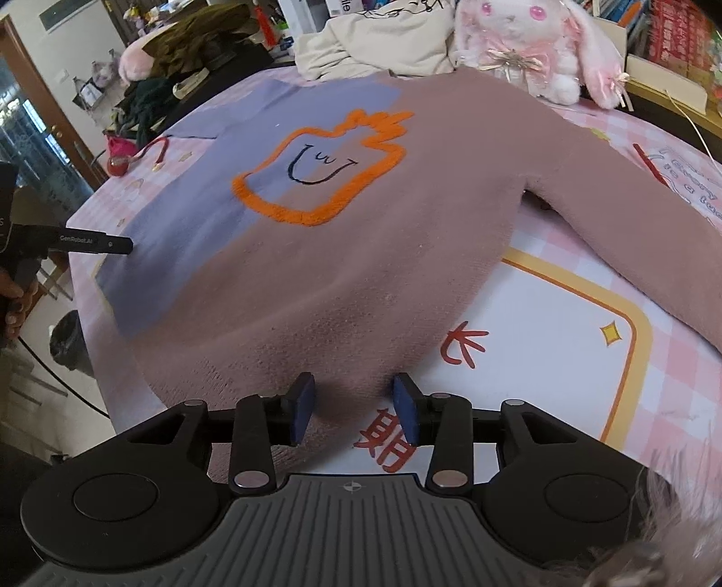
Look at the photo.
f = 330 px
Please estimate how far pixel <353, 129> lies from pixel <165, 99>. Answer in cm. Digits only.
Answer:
65.6
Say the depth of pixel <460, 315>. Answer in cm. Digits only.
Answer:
17.8
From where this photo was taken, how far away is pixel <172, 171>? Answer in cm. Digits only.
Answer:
42.8
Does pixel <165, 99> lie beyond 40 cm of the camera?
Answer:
Yep.
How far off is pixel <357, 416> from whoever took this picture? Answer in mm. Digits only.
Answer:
151
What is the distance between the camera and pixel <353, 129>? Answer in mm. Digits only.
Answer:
321
